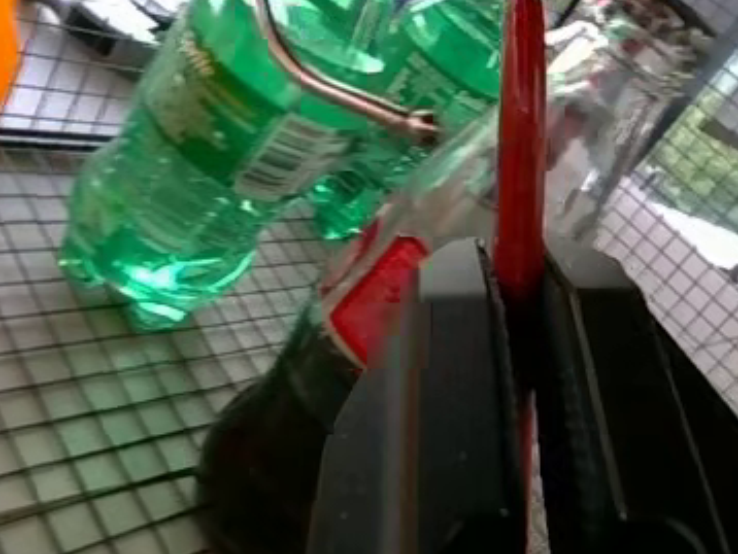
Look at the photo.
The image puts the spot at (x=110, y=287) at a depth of 27.7 cm.
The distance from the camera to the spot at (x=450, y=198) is 17.8 cm.
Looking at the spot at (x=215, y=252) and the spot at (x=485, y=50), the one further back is the spot at (x=485, y=50).
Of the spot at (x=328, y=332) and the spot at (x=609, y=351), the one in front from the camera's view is the spot at (x=609, y=351).
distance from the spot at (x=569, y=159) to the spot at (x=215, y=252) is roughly 12.7 cm
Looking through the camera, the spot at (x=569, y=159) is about 16.9 cm away.
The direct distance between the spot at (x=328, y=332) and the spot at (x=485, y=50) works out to 16.6 cm.
